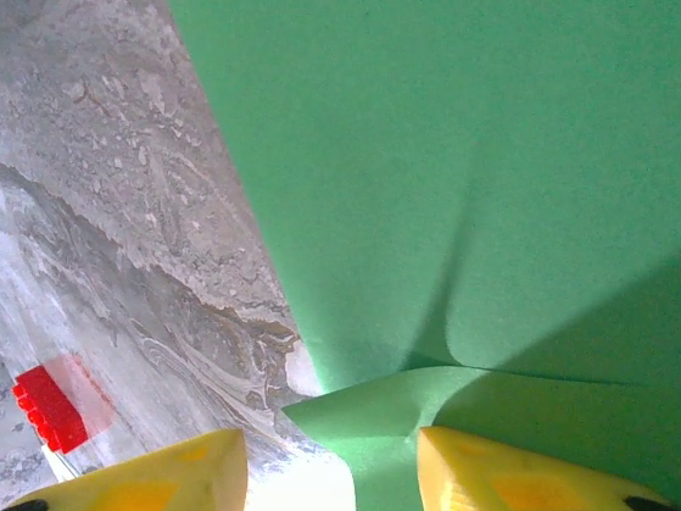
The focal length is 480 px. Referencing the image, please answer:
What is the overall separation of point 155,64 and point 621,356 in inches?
4.05

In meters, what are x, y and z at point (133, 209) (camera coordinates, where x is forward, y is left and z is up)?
(0.140, 0.061, 0.014)

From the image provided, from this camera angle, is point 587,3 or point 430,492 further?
point 430,492

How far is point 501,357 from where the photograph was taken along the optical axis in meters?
0.073

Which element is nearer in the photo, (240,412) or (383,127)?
(383,127)

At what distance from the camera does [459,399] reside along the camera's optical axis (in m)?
0.082

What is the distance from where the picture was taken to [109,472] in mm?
70

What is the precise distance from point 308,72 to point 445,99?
25 mm

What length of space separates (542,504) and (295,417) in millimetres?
55

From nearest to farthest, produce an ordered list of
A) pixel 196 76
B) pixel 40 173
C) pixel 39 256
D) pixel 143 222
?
pixel 196 76, pixel 143 222, pixel 40 173, pixel 39 256

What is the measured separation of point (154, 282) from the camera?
0.151m

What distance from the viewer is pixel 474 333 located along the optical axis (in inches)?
2.94

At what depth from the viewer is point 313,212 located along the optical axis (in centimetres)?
8.8

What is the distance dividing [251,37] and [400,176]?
3.6cm

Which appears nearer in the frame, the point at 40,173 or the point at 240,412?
the point at 240,412

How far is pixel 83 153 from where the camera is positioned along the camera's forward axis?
0.485ft

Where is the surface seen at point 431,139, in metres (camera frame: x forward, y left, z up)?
(0.067, -0.013, 0.016)

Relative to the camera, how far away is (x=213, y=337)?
0.450 ft

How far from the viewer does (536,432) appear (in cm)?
7.4

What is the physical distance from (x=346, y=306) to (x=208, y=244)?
0.145 ft

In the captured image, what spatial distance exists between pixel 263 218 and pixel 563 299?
60 millimetres

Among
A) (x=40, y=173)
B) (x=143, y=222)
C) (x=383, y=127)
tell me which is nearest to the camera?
(x=383, y=127)

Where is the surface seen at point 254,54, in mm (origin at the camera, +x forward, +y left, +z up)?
(83, 15, 35)
